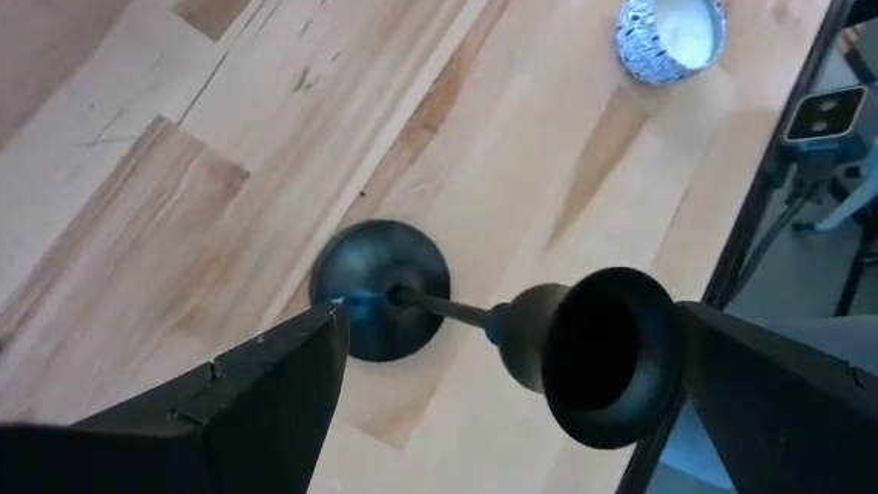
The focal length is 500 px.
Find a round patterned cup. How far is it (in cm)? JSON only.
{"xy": [670, 19], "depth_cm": 29.6}
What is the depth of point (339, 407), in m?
0.245
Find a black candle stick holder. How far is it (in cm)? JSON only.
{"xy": [585, 336], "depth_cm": 10.3}
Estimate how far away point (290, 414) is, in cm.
7.9
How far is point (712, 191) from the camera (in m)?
0.349
